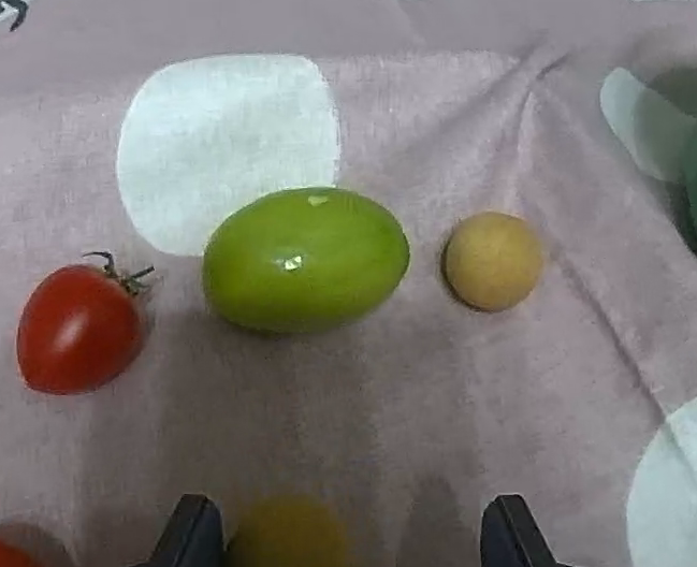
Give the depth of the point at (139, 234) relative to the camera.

17.8 centimeters

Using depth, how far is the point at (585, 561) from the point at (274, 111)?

15.1 centimeters

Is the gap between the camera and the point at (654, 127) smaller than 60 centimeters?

Yes

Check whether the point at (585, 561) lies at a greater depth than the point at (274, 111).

No

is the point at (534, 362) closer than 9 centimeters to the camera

No

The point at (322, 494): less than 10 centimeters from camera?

No

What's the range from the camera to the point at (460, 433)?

16.0 centimeters

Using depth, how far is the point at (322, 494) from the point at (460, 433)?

3.8 centimeters

